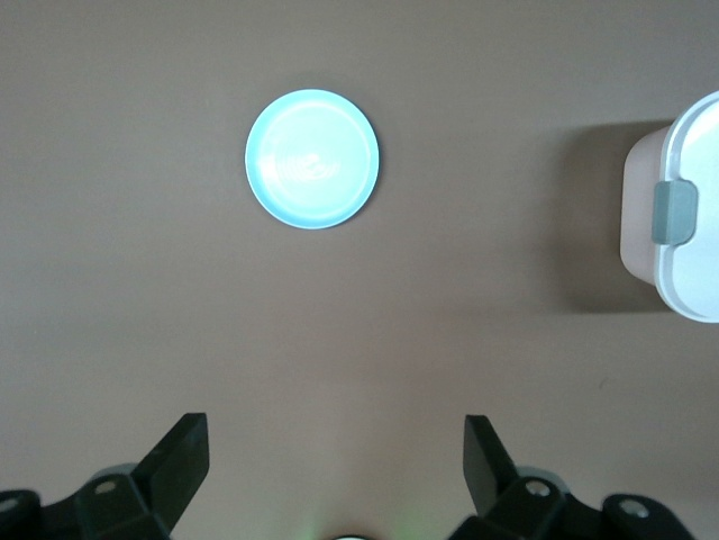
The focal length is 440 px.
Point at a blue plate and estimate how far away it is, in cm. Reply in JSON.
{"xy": [312, 151], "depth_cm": 60.0}
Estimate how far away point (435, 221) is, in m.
0.611
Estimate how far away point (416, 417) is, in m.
0.664
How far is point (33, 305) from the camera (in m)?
0.683
